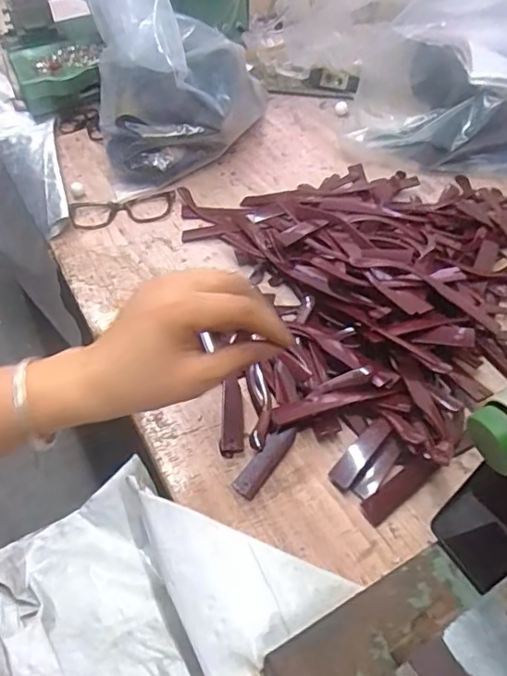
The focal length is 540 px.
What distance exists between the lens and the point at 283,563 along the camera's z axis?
416 millimetres

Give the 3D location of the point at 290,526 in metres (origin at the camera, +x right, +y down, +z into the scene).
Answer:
(0.028, 0.149, 0.447)

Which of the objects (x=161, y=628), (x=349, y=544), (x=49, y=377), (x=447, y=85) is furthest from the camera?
(x=447, y=85)

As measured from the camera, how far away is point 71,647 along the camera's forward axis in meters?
0.437

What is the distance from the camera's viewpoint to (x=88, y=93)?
1.001m

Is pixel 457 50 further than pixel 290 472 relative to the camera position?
Yes

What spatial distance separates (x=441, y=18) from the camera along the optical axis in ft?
2.475

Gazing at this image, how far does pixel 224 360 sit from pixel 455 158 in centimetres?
57.6

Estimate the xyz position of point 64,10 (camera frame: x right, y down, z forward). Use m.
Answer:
(-0.500, -0.863, 1.321)

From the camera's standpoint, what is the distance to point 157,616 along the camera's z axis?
1.740 feet

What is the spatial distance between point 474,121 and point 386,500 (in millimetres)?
540

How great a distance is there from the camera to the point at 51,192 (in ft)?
2.466

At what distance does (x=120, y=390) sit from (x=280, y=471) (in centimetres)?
18.8

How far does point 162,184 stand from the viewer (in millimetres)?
783

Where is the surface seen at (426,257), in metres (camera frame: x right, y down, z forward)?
(0.190, -0.090, 0.611)

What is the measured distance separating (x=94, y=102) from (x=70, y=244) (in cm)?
48.1

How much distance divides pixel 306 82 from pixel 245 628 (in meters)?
0.917

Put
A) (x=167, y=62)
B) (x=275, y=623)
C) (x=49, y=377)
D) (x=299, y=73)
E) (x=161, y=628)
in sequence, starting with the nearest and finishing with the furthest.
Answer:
(x=49, y=377), (x=275, y=623), (x=161, y=628), (x=167, y=62), (x=299, y=73)

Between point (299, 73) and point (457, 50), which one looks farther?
point (299, 73)

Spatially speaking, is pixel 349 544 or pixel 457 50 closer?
pixel 349 544

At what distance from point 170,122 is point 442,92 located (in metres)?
0.393

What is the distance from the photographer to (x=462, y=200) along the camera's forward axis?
2.298ft

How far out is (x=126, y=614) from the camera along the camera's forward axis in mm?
511
